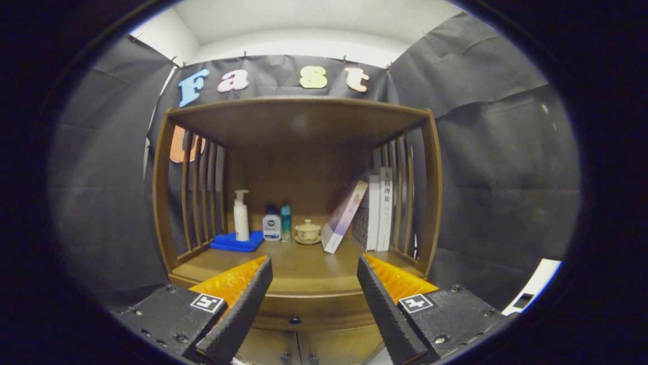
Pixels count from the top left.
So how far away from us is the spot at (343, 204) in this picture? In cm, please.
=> About 50.1 cm from the camera.
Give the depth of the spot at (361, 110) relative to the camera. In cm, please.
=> Around 30.3 cm.
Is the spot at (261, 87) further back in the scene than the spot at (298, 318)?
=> yes
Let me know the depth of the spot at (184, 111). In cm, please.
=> 23.9 cm.
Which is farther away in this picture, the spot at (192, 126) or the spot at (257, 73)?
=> Looks like the spot at (257, 73).
